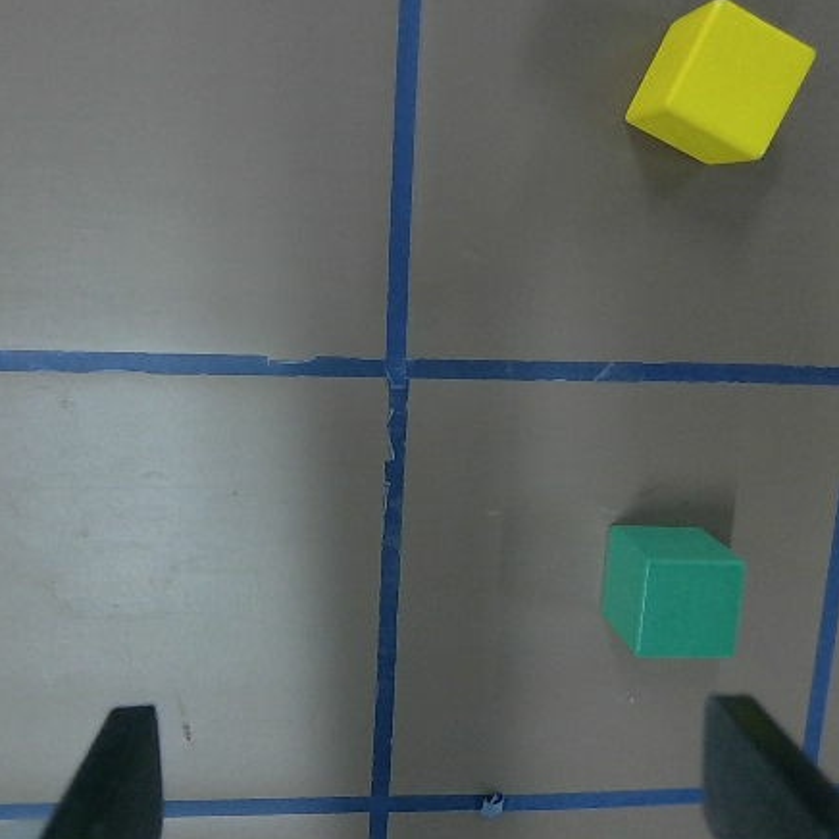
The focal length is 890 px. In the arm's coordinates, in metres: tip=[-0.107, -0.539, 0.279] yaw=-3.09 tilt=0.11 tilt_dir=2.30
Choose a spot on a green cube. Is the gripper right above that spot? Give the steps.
Green cube: pixel (672, 587)
Going straight down, the gripper lands at: (339, 405)
Offset right in the image ≈ 0.153 m
Offset up in the image ≈ -0.081 m
Image right, in the arm's axes = (cos(yaw), sin(yaw)) = (cos(-3.09), sin(-3.09)) = (-0.999, -0.052)
Image up, in the arm's axes = (-sin(yaw), cos(yaw)) = (0.052, -0.999)
Move = offset right × image right + offset up × image up = 0.153 × (-0.999, -0.052) + (-0.081) × (0.052, -0.999) = (-0.157, 0.073) m
Target = tip + move = (-0.107, -0.539) + (-0.157, 0.073) = (-0.264, -0.466) m
Length of the move = √((-0.157)² + 0.073²) = 0.173 m
Lined up (within 0.02 m)? 0.173 ≥ 0.02, so no
